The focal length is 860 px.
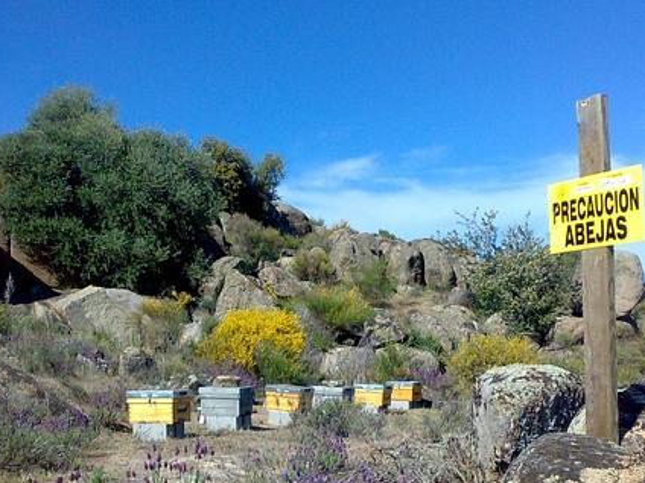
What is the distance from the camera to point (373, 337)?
22.9m

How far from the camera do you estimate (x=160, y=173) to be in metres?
28.0

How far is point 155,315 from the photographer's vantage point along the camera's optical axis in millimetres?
21911

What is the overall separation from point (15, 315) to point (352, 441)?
11.8 meters

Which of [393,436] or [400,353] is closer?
[393,436]

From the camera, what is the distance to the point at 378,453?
723cm

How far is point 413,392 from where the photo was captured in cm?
1549

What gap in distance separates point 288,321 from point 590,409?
1416 centimetres

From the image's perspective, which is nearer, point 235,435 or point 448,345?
point 235,435

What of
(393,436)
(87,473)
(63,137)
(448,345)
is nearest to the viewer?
(87,473)

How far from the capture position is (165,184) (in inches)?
1099

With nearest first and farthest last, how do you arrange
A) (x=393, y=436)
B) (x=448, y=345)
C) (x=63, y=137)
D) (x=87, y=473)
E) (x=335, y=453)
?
(x=335, y=453), (x=87, y=473), (x=393, y=436), (x=448, y=345), (x=63, y=137)

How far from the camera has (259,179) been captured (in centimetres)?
4454

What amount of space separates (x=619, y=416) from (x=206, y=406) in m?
7.48

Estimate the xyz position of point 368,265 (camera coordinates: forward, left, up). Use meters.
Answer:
(35.13, -1.88, -0.96)

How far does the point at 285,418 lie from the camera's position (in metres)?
13.2

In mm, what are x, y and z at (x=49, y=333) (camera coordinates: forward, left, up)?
(18391, 5869, -1978)

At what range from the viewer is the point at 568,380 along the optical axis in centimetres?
715

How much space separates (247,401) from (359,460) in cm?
609

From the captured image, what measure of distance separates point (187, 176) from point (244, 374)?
43.2 ft

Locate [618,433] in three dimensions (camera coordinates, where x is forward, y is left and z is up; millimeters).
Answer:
(5949, -2030, -1321)

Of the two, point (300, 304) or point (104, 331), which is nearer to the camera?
point (104, 331)

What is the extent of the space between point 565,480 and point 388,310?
2610cm
